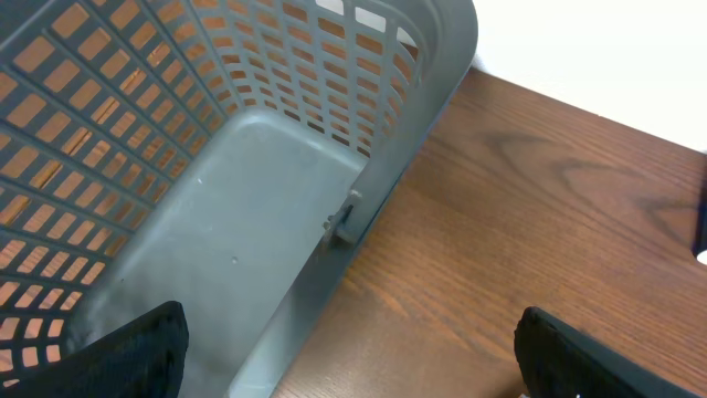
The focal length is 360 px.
Q: Measured from the camera, is pixel (390, 94) farther than pixel (202, 258)? Answer in JSON.
A: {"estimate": false}
Q: What depth would a depth sensor at the camera report for pixel (278, 61)? Give it in cm. Answer in JSON.
A: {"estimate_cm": 36.1}
Q: I need to know if pixel (132, 149) is closer than 60 cm to the camera. Answer in JSON.
A: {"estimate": true}
Q: Between pixel (202, 258) and pixel (390, 94), how far is it? Give it in cm. Answer in JSON.
A: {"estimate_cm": 29.2}
Q: Depth of pixel (21, 318) from the viewer? Give it in cm. Answer in JSON.
A: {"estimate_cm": 33.6}
Q: Please report the distance between the lens and pixel (525, 272). Give it in cm. Answer in JSON.
A: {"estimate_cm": 41.7}
